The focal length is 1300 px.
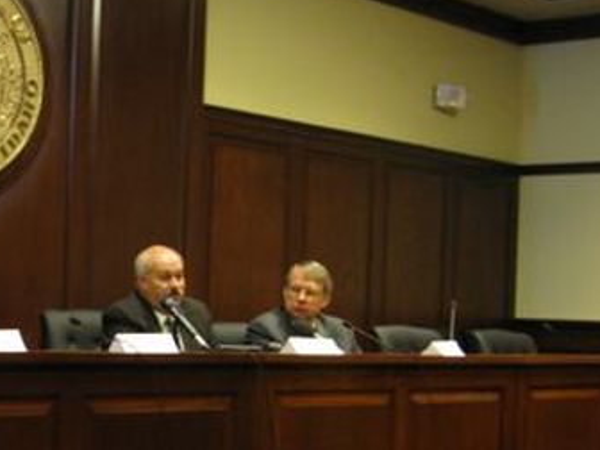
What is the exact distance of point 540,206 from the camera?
9051mm

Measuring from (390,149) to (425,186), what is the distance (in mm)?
464

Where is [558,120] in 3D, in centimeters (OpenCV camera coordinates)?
(169, -68, 902)

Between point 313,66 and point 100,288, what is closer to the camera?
point 100,288

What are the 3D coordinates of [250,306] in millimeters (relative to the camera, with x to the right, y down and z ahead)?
(-259, 429, 6913)

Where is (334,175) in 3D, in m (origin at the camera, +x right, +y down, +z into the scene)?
(0.19, -0.28, 7.56)

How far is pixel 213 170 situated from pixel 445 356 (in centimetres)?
239

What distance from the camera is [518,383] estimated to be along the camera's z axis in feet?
16.5

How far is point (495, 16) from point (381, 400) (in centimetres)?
504

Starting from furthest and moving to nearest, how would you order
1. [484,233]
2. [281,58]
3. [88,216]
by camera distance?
[484,233] → [281,58] → [88,216]

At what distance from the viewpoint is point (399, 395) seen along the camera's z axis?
173 inches

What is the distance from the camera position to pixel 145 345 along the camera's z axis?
12.8ft

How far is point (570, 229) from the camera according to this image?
890 centimetres

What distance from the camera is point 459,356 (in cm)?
480

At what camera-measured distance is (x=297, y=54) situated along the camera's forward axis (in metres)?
7.29

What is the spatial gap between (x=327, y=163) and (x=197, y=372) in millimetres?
3924

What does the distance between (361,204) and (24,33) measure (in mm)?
2709

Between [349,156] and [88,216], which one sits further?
[349,156]

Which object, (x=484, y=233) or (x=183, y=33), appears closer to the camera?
(x=183, y=33)

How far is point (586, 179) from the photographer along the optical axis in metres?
8.87

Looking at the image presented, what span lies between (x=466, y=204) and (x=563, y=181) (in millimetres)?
749

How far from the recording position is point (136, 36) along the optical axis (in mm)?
6230

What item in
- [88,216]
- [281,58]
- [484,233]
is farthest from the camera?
[484,233]
